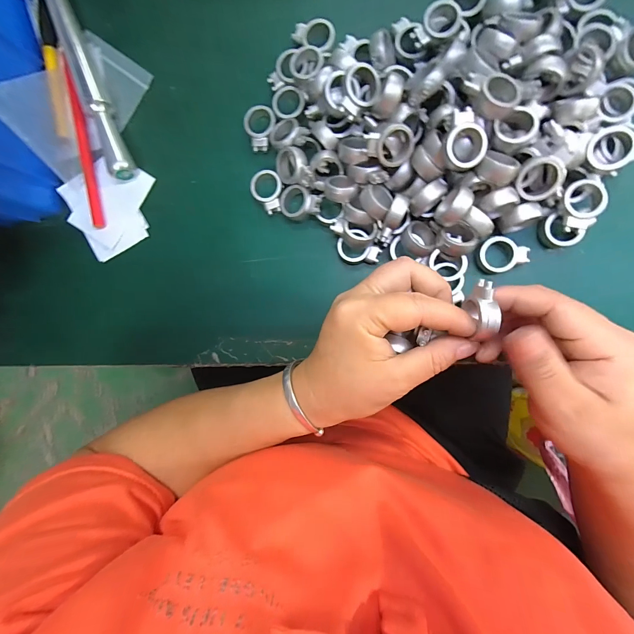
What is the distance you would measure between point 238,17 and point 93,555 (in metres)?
0.411

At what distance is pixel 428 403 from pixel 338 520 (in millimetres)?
198

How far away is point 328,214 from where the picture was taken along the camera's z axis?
0.254 m

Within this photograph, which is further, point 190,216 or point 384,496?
point 190,216

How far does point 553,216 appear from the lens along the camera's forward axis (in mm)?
217

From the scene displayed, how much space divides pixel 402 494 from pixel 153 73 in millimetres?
388

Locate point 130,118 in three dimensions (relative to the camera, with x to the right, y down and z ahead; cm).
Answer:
(-16.6, -17.6, 27.2)

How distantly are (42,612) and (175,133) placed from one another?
0.313 meters

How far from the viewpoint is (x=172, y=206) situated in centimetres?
27.5

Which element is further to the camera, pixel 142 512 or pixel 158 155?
pixel 158 155

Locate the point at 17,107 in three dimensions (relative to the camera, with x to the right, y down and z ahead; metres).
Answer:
(-0.239, -0.167, 0.244)

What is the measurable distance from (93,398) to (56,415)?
0.244 m

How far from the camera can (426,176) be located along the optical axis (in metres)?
0.214

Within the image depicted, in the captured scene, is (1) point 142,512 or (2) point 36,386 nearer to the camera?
(1) point 142,512

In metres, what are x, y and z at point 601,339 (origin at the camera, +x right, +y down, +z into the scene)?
(0.141, 0.011, 0.152)

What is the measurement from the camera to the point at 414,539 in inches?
6.84

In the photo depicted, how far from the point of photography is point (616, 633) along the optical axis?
0.468ft

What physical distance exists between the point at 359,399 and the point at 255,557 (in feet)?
0.291

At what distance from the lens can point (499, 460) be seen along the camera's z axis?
0.327 meters

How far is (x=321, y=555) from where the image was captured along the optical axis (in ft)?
0.506

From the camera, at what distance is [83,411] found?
49.10 inches

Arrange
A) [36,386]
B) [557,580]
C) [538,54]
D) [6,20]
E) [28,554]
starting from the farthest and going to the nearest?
[36,386], [6,20], [538,54], [557,580], [28,554]

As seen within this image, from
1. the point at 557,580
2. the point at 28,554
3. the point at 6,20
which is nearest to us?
the point at 28,554
